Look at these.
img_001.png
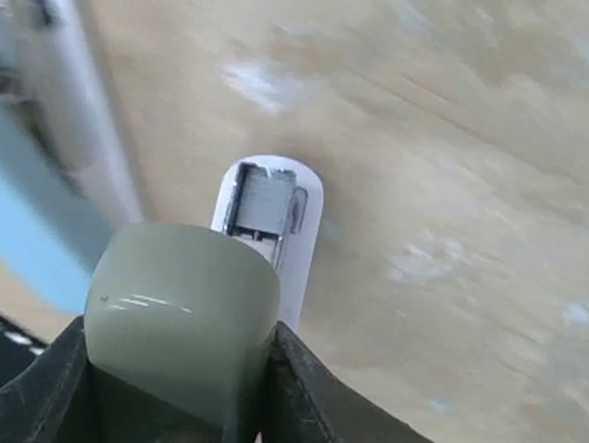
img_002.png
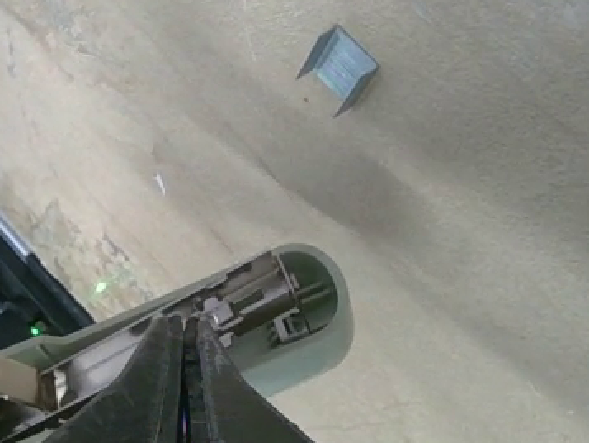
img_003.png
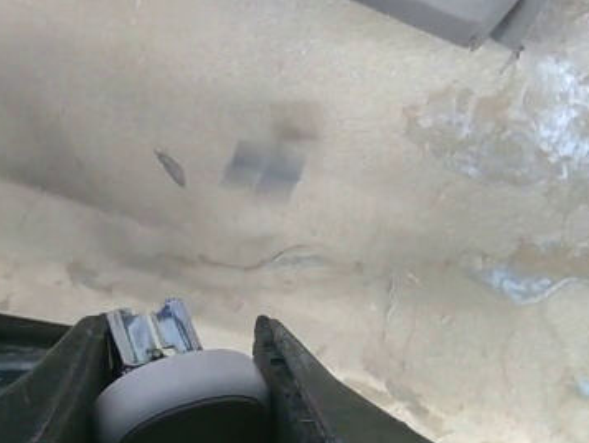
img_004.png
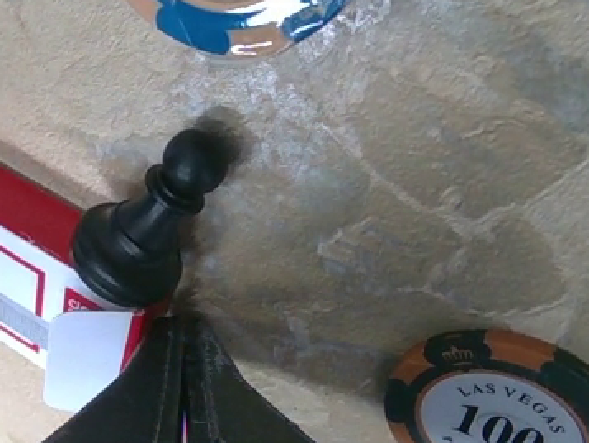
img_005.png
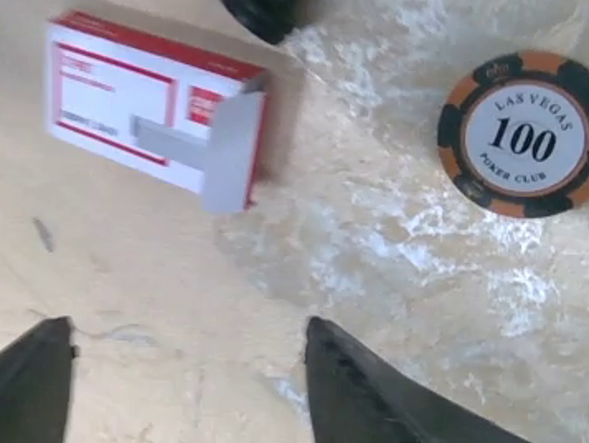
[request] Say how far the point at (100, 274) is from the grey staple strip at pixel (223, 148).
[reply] 9.3 cm
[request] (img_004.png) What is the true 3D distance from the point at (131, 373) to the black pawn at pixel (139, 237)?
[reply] 2.5 cm
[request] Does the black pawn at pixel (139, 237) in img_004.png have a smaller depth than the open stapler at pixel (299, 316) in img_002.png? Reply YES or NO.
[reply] YES
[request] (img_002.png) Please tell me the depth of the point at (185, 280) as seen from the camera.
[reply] 26.3 cm
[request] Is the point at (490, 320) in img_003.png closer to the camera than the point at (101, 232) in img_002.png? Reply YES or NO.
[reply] YES
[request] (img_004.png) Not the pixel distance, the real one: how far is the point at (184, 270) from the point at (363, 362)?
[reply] 3.9 cm
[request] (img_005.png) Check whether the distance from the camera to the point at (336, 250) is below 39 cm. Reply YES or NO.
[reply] YES
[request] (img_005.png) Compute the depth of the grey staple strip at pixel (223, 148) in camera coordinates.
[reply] 19.6 cm
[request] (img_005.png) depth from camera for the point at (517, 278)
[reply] 19.3 cm
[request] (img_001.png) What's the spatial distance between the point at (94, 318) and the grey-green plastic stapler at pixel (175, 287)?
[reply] 1.4 cm
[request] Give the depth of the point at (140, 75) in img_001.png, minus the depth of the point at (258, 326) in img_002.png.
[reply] 6.6 cm
